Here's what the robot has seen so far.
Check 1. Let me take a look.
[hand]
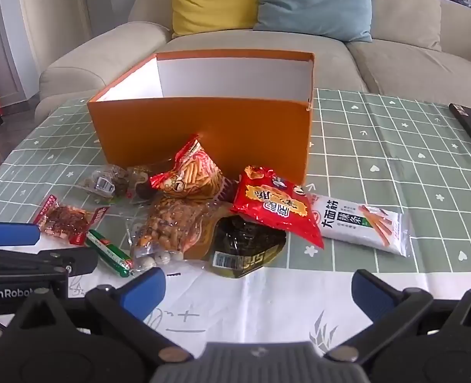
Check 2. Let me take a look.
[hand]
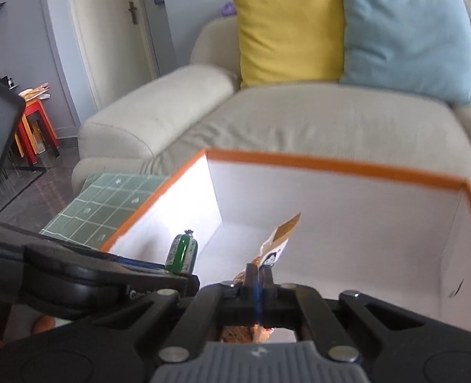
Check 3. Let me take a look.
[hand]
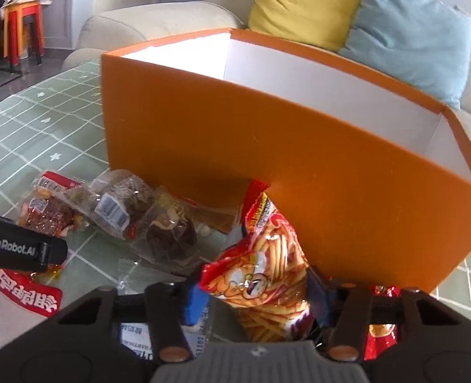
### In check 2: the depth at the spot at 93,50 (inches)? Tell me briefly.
Estimated at 76.4 inches.

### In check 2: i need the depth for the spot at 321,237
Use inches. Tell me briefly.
Approximately 12.9 inches.

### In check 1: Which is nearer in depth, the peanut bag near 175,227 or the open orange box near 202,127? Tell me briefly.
Should be the peanut bag.

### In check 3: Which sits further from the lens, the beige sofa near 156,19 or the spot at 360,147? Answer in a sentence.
That's the beige sofa near 156,19.

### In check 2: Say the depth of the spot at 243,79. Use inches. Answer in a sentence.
The depth is 38.8 inches.

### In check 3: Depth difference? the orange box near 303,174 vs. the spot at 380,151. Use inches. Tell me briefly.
Close to 1.1 inches.

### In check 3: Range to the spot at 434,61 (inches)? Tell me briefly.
26.9 inches, roughly.

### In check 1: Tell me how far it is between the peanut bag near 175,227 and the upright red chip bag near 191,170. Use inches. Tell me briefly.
2.7 inches or so.

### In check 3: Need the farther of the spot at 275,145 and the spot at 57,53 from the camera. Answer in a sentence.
The spot at 57,53 is deeper.

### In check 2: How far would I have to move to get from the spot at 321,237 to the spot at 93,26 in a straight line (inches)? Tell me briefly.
Around 96.4 inches.

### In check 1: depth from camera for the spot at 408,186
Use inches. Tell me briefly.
Maybe 13.5 inches.

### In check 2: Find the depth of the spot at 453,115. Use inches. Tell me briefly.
Close to 22.6 inches.

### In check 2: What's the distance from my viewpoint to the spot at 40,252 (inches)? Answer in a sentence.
I'd say 3.1 inches.

